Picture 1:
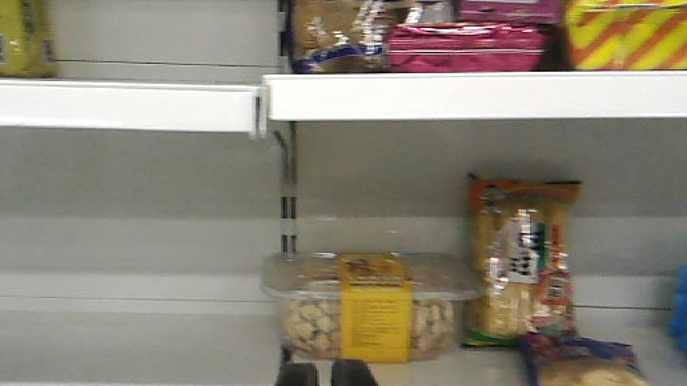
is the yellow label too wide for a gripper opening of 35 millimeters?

yes

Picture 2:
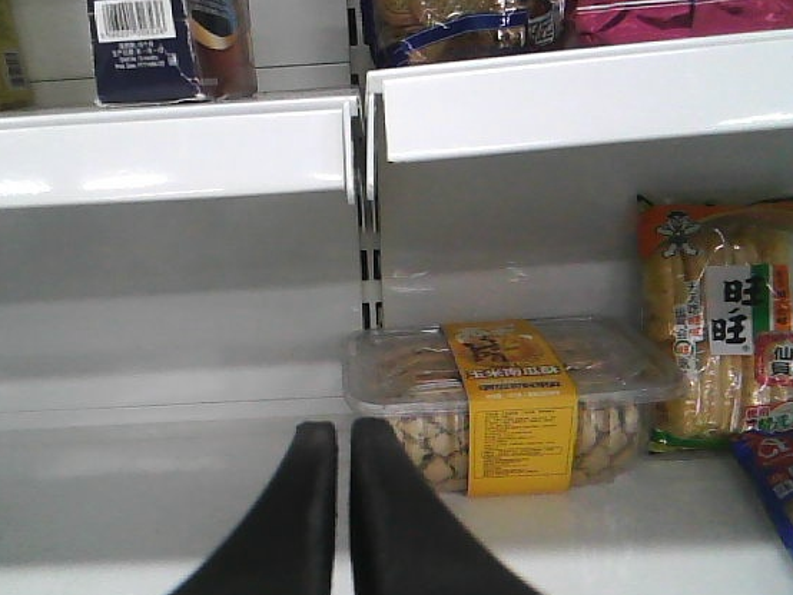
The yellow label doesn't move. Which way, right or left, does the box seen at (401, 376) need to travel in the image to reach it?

right

